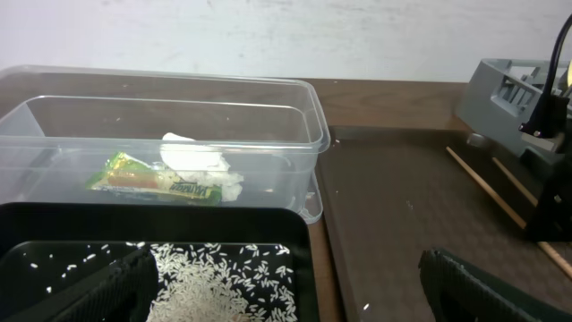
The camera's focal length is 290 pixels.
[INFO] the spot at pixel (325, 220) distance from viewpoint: 12 inches
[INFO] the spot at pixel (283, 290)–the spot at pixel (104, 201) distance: 7 inches
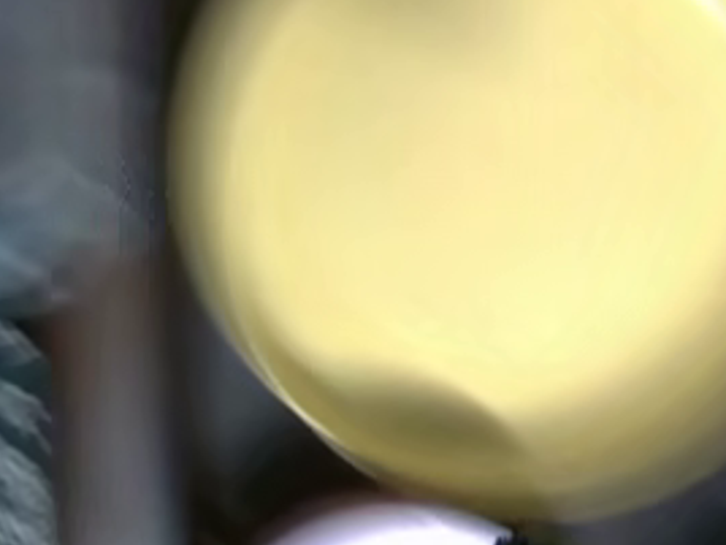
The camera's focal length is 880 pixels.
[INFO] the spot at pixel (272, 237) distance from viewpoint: 10 inches
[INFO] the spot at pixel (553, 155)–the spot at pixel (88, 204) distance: 6 inches
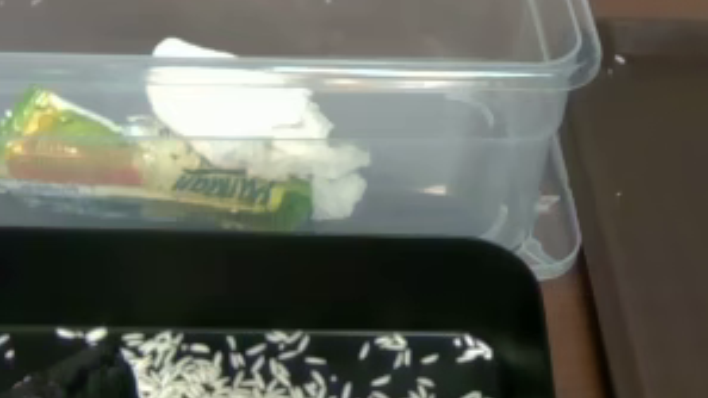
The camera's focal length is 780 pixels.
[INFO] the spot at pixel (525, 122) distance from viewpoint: 10 inches
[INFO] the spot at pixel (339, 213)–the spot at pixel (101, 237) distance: 3 inches
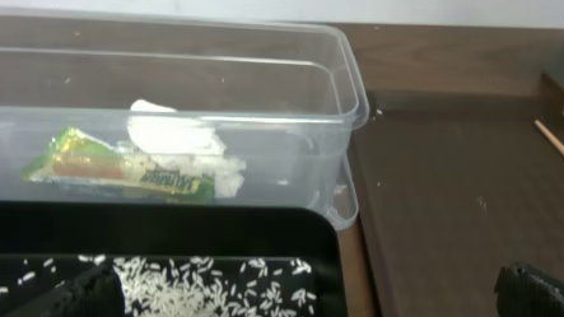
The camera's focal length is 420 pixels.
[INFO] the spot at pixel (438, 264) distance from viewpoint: 11 inches
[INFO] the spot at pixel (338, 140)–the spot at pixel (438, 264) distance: 5 inches
